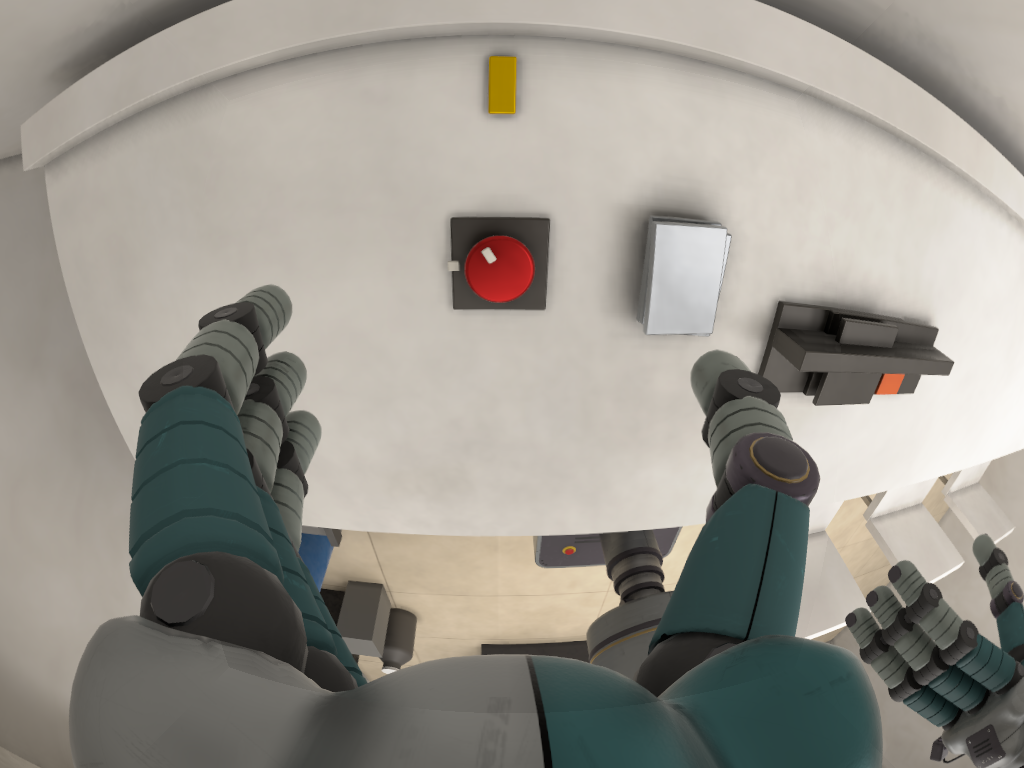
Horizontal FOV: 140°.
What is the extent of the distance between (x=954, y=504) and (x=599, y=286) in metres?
2.312

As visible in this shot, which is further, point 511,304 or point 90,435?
point 90,435

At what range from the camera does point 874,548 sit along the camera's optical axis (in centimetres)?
224.0

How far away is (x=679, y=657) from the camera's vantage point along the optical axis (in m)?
0.072

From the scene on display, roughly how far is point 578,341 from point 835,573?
1363 millimetres

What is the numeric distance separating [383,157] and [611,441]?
40.7 centimetres

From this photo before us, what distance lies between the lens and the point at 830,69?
0.784 feet

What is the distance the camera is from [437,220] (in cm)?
36.6

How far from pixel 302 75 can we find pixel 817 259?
57.8 cm

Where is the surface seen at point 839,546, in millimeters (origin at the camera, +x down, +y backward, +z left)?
(1120, -2117, -2257)

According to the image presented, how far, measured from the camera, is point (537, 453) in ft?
1.682

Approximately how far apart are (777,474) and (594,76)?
35.4 centimetres

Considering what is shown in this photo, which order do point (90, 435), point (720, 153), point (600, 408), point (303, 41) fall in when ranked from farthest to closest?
point (90, 435), point (600, 408), point (720, 153), point (303, 41)

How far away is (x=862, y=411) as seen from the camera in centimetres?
50.4

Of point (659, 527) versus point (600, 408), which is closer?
point (600, 408)

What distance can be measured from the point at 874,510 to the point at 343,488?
1.827m

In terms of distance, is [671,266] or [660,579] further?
[660,579]

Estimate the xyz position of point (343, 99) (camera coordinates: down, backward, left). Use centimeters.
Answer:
(-25.9, -29.9, 15.3)

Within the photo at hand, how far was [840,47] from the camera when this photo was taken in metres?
0.223

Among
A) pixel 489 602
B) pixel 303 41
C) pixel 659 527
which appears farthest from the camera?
pixel 489 602

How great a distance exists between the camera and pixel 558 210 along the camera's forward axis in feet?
1.196

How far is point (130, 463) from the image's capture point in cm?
90.8

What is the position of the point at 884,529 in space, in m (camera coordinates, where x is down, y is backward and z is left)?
(0.581, -1.133, -1.487)
